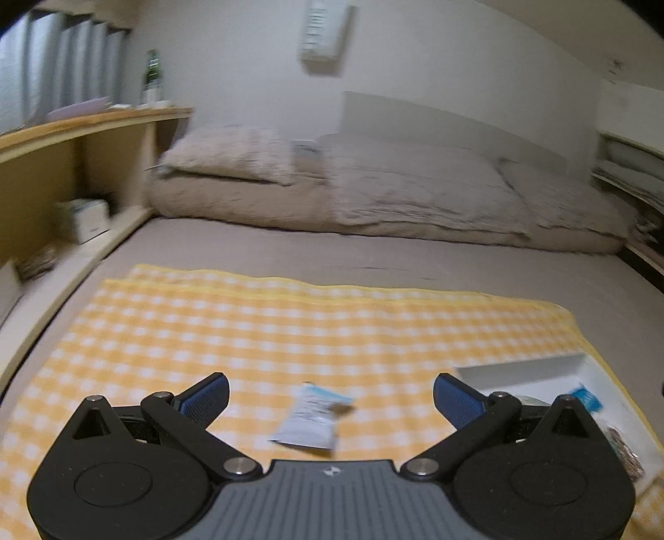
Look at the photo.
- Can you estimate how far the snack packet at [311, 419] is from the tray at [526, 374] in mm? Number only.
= 339
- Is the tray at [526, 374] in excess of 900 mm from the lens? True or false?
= false
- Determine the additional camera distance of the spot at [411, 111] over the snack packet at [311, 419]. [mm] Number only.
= 691
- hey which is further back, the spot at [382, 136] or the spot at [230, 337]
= spot at [382, 136]
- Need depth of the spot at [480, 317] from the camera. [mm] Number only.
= 562
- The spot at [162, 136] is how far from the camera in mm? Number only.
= 775
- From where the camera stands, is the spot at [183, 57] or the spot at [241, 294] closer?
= spot at [241, 294]
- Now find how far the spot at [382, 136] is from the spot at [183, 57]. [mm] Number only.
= 855
